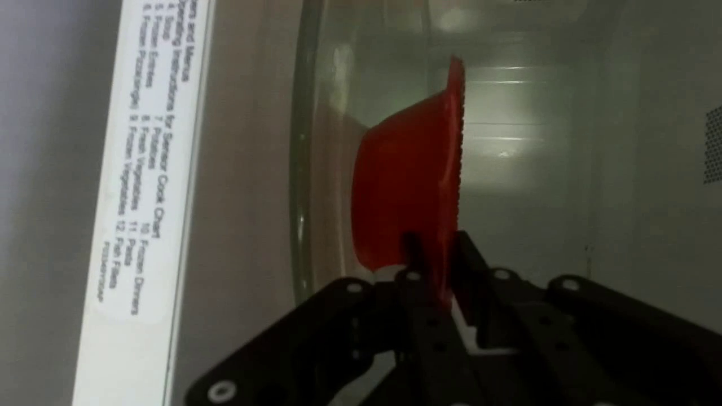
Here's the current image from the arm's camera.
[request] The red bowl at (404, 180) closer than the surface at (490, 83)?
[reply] yep
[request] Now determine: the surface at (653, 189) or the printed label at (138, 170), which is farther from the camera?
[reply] the surface at (653, 189)
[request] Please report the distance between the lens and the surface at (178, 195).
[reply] about 4.7 inches
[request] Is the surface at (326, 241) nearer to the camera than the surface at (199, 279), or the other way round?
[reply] the surface at (199, 279)
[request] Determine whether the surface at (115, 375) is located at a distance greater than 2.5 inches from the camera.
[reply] yep
